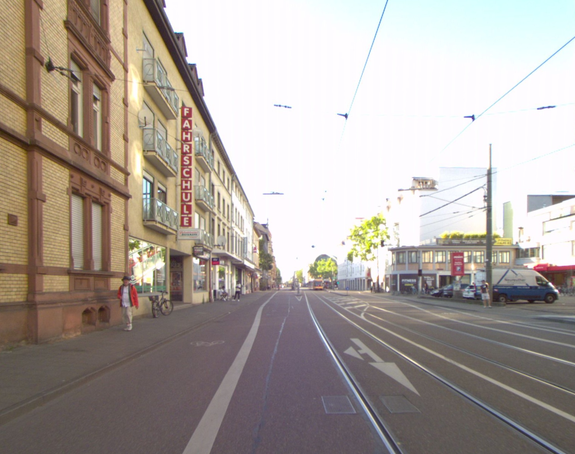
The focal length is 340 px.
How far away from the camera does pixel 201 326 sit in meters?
13.1

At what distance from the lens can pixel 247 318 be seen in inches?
661

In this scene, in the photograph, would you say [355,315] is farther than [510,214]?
No

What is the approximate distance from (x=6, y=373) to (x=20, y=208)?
12.4 ft

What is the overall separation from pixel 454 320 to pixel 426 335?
526 centimetres

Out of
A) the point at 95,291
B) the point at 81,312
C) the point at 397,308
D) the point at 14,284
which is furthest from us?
the point at 397,308

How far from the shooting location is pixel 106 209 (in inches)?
447

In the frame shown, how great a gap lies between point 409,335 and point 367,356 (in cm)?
370

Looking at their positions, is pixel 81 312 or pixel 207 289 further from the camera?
pixel 207 289

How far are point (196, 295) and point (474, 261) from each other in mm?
39170

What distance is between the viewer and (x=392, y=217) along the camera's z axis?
6354 cm

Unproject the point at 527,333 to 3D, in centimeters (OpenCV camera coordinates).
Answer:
(782, 346, 1065)

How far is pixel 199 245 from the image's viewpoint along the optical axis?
2239 cm

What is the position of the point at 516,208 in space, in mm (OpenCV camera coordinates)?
(32797, -2335, 50059)

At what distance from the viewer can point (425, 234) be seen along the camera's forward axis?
2056 inches

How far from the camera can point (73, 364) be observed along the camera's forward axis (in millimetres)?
6559

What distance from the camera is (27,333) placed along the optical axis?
7.40 metres

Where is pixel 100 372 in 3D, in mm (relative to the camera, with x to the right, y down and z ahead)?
(-3511, 2736, 6133)

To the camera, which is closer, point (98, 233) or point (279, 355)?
point (279, 355)

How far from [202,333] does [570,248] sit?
4580 cm

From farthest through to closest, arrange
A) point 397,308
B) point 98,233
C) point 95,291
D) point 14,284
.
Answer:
point 397,308 > point 98,233 > point 95,291 > point 14,284

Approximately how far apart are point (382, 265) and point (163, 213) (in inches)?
2446

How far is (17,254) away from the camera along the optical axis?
7711mm
